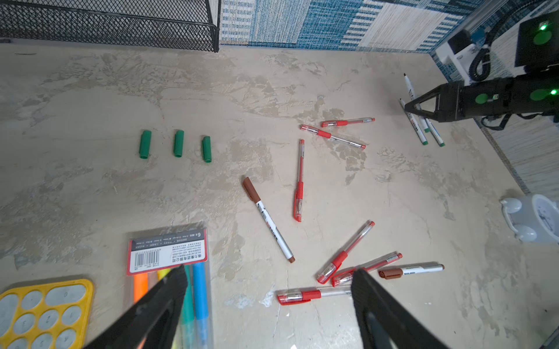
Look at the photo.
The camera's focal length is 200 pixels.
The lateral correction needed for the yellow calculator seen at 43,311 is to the left.
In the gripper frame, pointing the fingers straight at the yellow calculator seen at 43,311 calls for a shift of 23.8 cm to the left and 13.0 cm down.
